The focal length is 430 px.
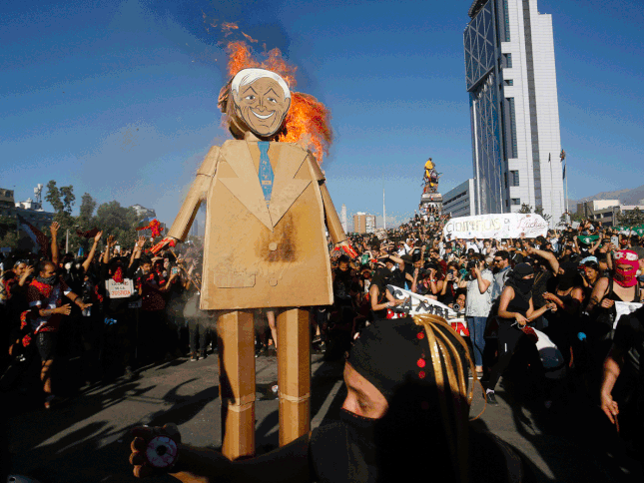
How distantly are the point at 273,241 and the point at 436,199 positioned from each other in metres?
39.2

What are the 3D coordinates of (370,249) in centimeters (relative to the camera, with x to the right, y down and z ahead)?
(172, 30, 1501)

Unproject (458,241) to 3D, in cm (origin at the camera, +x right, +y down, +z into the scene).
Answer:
(642, -2, 1995)

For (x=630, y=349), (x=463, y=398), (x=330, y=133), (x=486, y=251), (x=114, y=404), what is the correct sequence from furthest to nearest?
(x=486, y=251) > (x=114, y=404) > (x=330, y=133) > (x=630, y=349) > (x=463, y=398)

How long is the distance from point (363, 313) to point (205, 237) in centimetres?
555

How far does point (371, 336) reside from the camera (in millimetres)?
1324

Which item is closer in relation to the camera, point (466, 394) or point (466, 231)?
point (466, 394)

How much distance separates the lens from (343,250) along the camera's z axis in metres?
3.85

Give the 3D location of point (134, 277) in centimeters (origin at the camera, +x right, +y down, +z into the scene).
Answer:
(-341, 66, 778)

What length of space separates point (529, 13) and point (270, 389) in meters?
80.6

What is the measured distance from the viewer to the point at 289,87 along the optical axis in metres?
3.60

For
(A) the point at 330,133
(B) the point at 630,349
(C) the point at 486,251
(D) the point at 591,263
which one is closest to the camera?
(B) the point at 630,349

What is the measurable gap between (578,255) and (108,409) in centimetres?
986

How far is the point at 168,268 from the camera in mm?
9838

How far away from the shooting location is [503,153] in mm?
68925

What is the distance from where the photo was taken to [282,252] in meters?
3.17

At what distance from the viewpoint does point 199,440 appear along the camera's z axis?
4.05 m

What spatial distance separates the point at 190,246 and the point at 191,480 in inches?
120

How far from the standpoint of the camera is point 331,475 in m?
1.28

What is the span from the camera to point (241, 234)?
3121mm

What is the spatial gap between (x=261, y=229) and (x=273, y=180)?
1.30 ft

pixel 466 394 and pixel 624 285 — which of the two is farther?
pixel 624 285
